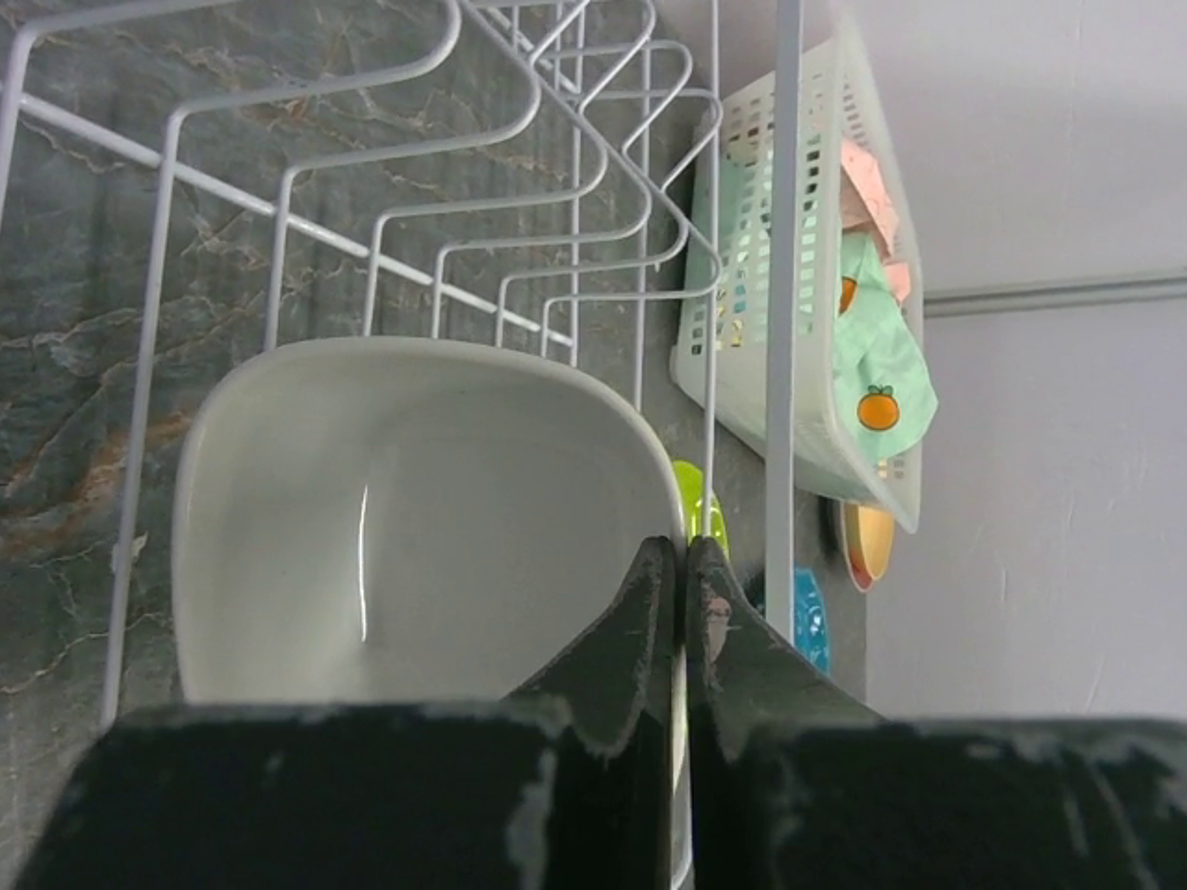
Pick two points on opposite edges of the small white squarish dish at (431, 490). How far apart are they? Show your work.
Actual size ≈ 9.5 cm
Opposite edges: (175, 520), (681, 520)
Size in the image = 681 − 175 = 506 px
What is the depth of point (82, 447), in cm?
18.1
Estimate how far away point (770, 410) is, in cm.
29.9
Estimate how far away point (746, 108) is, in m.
0.490
